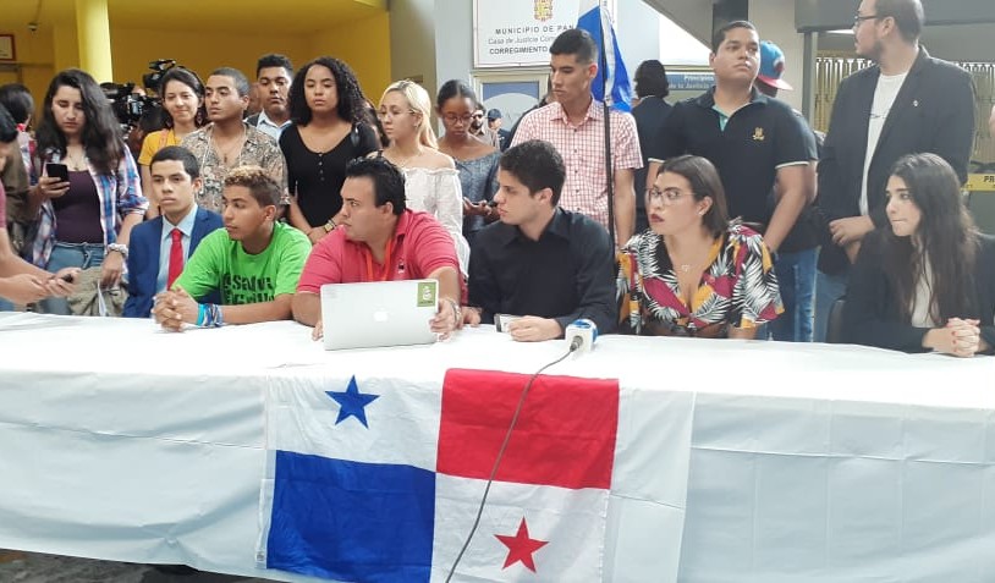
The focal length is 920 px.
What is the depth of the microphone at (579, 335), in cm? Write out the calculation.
Edges: (581, 318), (581, 352)
Physical span across the view ≈ 8.5 cm
Span in the image = 352 - 318 = 34 px
Depth = focal length × physical span / span in the image = 920 × 8.5 / 34 = 230.0 cm
